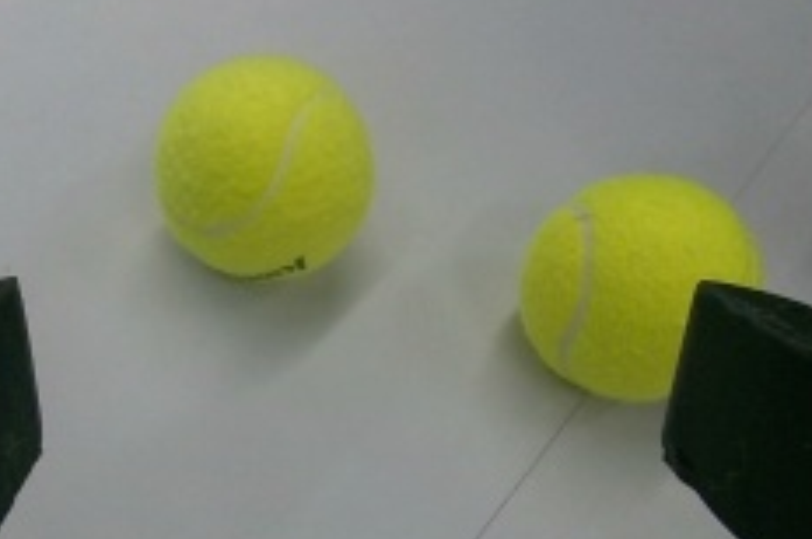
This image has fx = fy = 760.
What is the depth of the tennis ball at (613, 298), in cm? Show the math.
Real span ≈ 6.4 cm
Endpoints: (554, 369), (704, 189)
Span in the image = sqrt((704 - 554)^2 + (369 - 189)^2) = 234 px
Depth = focal length * real span / span in the image = 760 * 6.4 / 234 = 20.8 cm
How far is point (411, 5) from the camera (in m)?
0.35
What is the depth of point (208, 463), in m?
0.21
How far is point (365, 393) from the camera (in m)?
0.23
